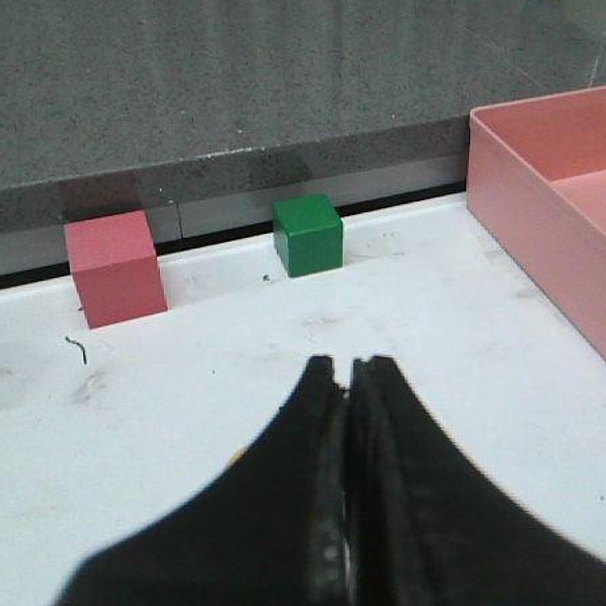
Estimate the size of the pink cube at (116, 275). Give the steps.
Physical size ≈ 8.0 cm
Opposite edges: (102, 218), (127, 318)
Size in pixels = √((127 - 102)² + (318 - 218)²) = 103 px
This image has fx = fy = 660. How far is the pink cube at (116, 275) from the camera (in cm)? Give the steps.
Distance from the camera = focal length × physical size / size in pixels = 660 × 8.0 / 103 = 51.3 cm
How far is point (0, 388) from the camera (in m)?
0.464
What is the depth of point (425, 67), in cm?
67.8
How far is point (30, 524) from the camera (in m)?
0.390
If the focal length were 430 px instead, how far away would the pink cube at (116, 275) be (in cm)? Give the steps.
Distance from the camera = focal length × physical size / size in pixels = 430 × 8.0 / 103 = 33.4 cm
